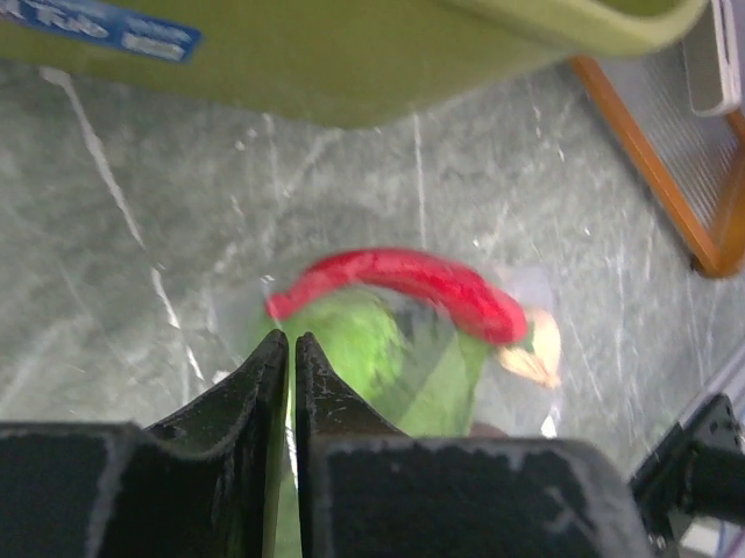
the red chili lateral offset from jaws	0.048 meters right
forward end effector travel left to the red chili	0.069 meters
